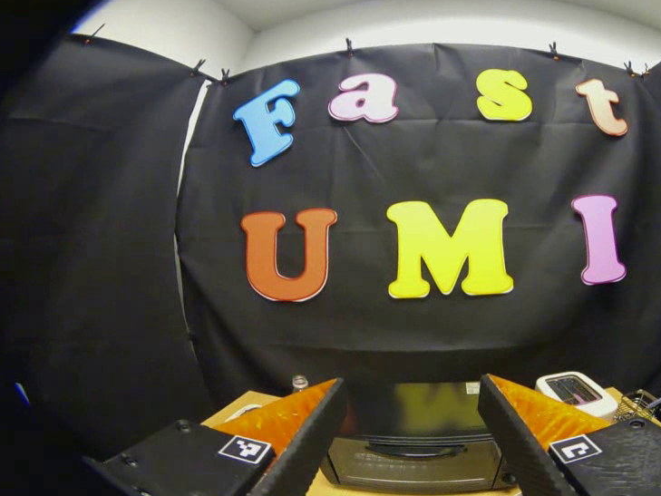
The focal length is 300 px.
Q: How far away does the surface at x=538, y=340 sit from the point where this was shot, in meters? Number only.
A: 0.563
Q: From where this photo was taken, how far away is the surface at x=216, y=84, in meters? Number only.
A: 0.959
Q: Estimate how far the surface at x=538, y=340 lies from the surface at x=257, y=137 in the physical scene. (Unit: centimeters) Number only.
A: 107.4
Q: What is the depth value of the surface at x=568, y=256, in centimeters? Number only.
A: 55.6
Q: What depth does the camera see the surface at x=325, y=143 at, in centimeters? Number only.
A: 80.5
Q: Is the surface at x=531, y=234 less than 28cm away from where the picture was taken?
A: No
